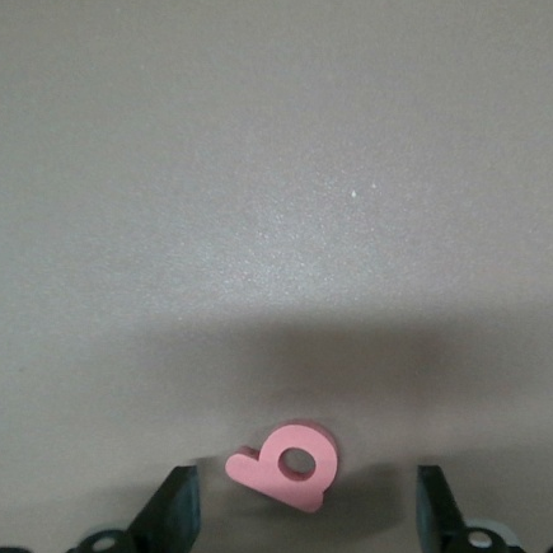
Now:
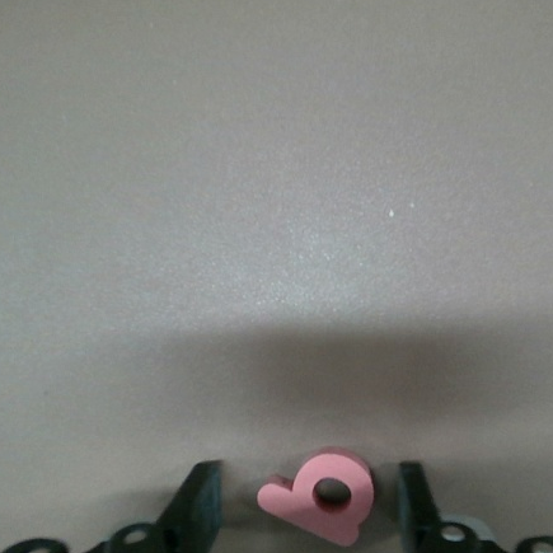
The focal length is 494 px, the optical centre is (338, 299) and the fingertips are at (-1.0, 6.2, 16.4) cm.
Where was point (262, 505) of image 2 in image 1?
[229, 473]
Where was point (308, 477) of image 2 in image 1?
[275, 448]
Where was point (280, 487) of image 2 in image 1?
[247, 457]
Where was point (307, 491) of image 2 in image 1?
[272, 460]
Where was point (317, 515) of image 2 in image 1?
[282, 483]
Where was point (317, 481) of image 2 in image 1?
[283, 450]
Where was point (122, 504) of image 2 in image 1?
[105, 499]
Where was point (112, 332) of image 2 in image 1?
[98, 326]
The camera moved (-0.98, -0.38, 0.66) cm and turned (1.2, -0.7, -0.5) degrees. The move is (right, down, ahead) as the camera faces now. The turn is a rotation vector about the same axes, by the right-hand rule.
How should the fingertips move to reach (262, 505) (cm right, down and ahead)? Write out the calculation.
Same point in image 1: (229, 473)
Lens distortion: small
Corrected for the turn = (229, 473) rotated by (-1.2, 0.7, 0.5) degrees = (233, 483)
Shift in x = 233 - 262 = -29 px
Pixels from centre = 233 - 338 = -105 px
Depth = (focal length · move right - pixels from centre · move ahead) / shift = (494 · (-0.98) - (-105) · 0.66) / (-29) = (-484.12 - (-69.3)) / (-29) = -414.82 / (-29) = 14.3 cm
Right of the camera = (x - centre x) · depth / focal length = (262 - 338) · 14.3 / 494 = -2.2 cm
Down from the camera = (y - centre y) · depth / focal length = (505 - 299) · 14.3 / 494 = 6.0 cm
Offset = (right, down, depth) - fingertips = (-2.2, 6.0, 14.3) - (-1.0, 6.2, 16.4) = (-1.2, -0.2, -2.1) cm
Between the fingers? yes
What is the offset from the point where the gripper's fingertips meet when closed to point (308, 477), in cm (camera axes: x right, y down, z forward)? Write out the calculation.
Same point in image 1: (275, 448)
Lens distortion: small
Corrected for the turn = (275, 448) rotated by (-1.2, 0.7, 0.5) degrees = (279, 459)
Shift in x = 279 - 308 = -29 px
Pixels from centre = 279 - 338 = -59 px
Depth = (focal length · move right - pixels from centre · move ahead) / shift = (494 · (-0.98) - (-59) · 0.66) / (-29) = (-484.12 - (-38.94)) / (-29) = -445.18 / (-29) = 15.4 cm
Right of the camera = (x - centre x) · depth / focal length = (308 - 338) · 15.4 / 494 = -0.9 cm
Down from the camera = (y - centre y) · depth / focal length = (477 - 299) · 15.4 / 494 = 5.5 cm
Offset = (right, down, depth) - fingertips = (-0.9, 5.5, 15.4) - (-1.0, 6.2, 16.4) = (0.1, -0.7, -1.0) cm
Between the fingers? yes
